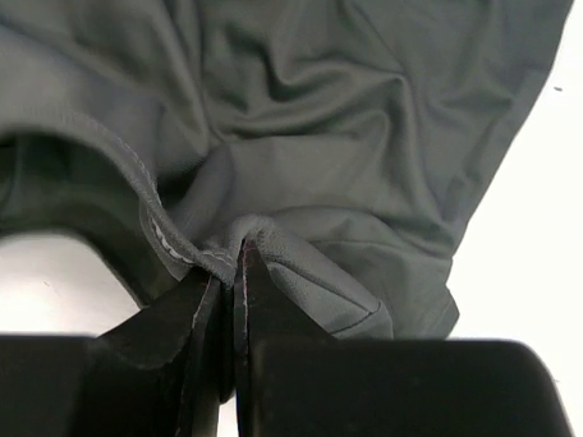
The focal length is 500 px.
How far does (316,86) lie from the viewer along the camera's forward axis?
0.272m

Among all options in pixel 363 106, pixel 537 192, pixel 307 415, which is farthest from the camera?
pixel 537 192

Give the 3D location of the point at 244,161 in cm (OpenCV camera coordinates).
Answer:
(-2.6, -3.2, 27.5)

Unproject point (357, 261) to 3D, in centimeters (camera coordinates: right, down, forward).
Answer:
(3.6, 2.3, 28.3)

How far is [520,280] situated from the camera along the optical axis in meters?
0.308

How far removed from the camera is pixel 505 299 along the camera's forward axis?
308 mm

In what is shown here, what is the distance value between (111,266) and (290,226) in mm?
99

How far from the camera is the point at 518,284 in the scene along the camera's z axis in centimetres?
30.8

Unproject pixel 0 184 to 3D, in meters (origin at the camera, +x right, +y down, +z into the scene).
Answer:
(-0.154, -0.018, 0.253)

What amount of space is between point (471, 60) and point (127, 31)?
19.6 centimetres

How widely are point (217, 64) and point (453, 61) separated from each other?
0.138 metres

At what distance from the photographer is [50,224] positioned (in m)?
0.258

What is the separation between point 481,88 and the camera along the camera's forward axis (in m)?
0.298

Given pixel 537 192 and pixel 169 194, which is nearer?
pixel 169 194

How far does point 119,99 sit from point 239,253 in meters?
0.157

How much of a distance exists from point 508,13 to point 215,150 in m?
0.190

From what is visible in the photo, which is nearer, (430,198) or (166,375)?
(166,375)

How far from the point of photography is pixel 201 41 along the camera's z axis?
0.262 metres

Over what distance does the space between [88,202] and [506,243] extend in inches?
9.43

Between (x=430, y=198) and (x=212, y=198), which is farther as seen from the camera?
(x=430, y=198)

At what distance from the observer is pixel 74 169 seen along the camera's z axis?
9.91 inches

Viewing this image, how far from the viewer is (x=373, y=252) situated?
283 millimetres

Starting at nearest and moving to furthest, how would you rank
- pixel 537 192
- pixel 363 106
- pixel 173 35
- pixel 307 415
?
pixel 307 415 → pixel 173 35 → pixel 363 106 → pixel 537 192
